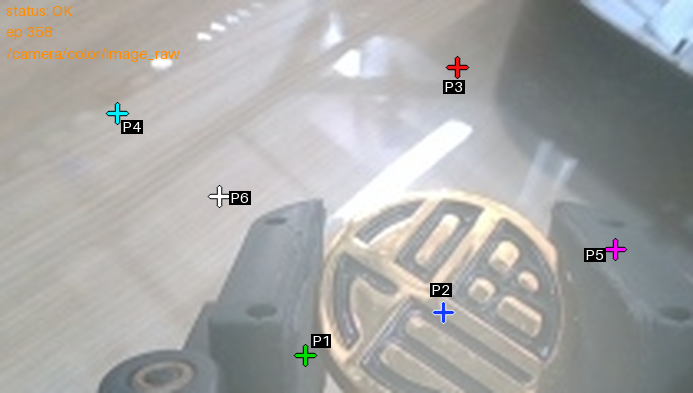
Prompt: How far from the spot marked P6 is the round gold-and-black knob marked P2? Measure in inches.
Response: 5.9 inches

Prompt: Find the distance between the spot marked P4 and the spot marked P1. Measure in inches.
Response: 7.4 inches

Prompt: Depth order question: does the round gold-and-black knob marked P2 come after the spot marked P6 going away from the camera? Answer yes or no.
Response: no

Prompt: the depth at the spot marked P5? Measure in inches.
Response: 3.5 inches

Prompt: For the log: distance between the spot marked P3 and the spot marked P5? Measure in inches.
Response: 7.6 inches

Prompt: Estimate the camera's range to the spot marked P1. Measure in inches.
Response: 3.3 inches

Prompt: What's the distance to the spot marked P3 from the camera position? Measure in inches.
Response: 10.7 inches

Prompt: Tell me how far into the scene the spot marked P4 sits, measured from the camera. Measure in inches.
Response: 9.8 inches

